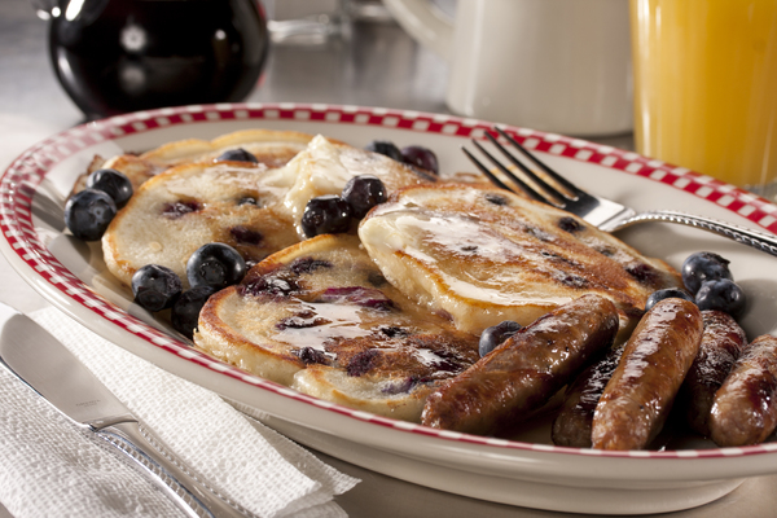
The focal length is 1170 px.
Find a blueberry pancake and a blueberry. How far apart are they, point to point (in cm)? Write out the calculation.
Blueberry pancake: at (235, 206), depth ≈ 36.5 cm
Blueberry: at (215, 266), depth ≈ 32.7 cm
Offset in the image plane ≈ 1.8 cm
Depth offset = 36.5 - 32.7 = 3.8 cm
Total distance = √(offset in the image plane² + depth offset²) = √(1.8² + 3.8²) = 4.2 cm
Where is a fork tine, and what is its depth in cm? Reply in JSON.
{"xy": [541, 165], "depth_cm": 40.6}
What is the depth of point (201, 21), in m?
0.48
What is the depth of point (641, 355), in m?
0.27
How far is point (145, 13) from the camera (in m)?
0.47
